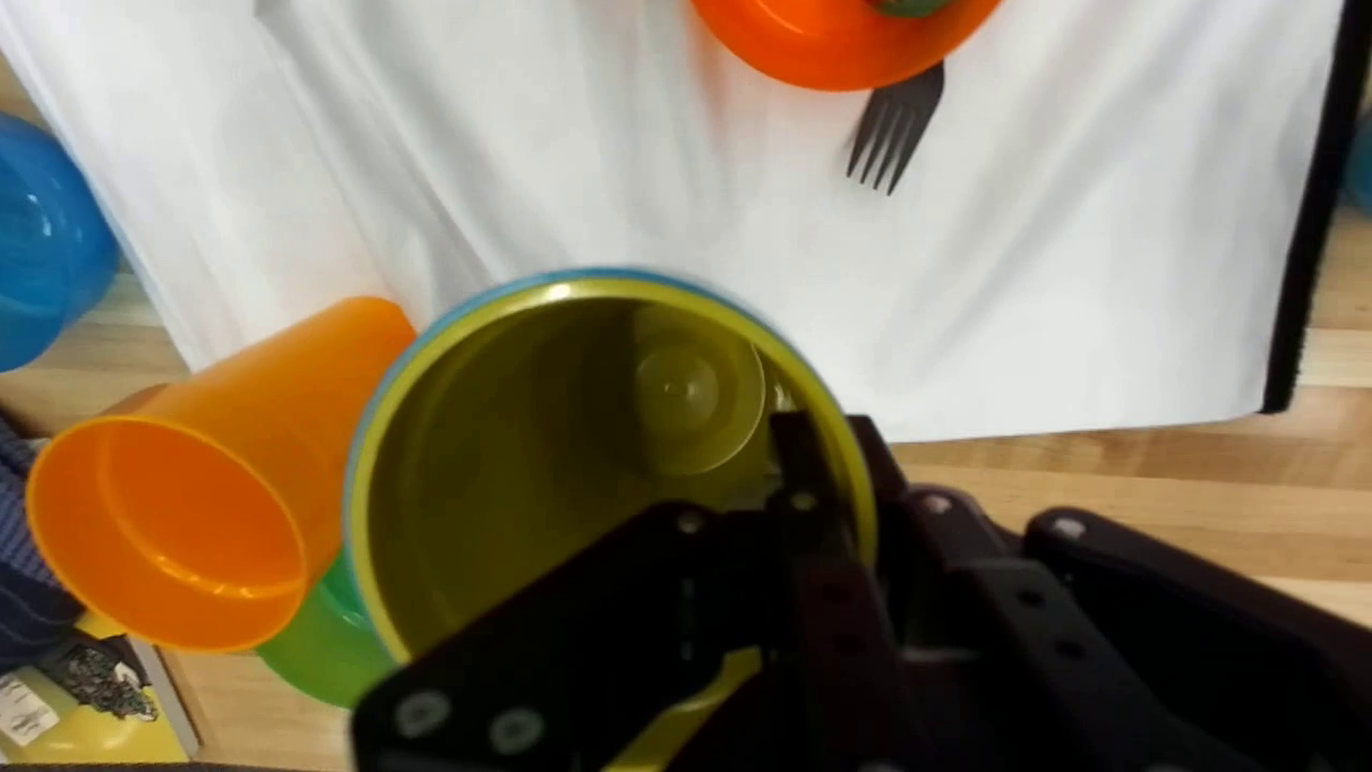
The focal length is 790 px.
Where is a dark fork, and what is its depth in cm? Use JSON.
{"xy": [898, 122], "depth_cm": 31.5}
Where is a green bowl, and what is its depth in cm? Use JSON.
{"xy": [326, 643], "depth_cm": 42.4}
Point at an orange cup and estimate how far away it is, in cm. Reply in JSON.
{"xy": [214, 484], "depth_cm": 28.7}
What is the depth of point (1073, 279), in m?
0.336
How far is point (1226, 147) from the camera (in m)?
0.310
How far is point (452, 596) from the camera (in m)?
0.170
